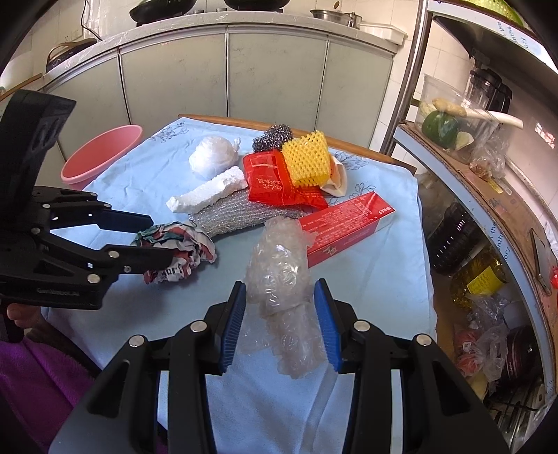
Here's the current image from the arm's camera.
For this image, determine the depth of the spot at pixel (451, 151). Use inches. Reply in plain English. The spot at pixel (451, 151) lies at roughly 14.0 inches from the camera.
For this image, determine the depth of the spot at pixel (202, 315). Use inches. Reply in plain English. The spot at pixel (202, 315) lies at roughly 6.3 inches from the camera.
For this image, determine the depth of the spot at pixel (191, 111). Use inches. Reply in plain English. The spot at pixel (191, 111) lies at roughly 26.9 inches from the camera.
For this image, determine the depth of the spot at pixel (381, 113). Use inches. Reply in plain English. The spot at pixel (381, 113) lies at roughly 36.4 inches from the camera.
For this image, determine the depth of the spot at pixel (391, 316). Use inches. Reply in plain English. The spot at pixel (391, 316) lies at roughly 6.6 inches from the camera.
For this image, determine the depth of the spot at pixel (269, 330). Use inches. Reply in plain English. The spot at pixel (269, 330) lies at roughly 4.7 inches from the camera.
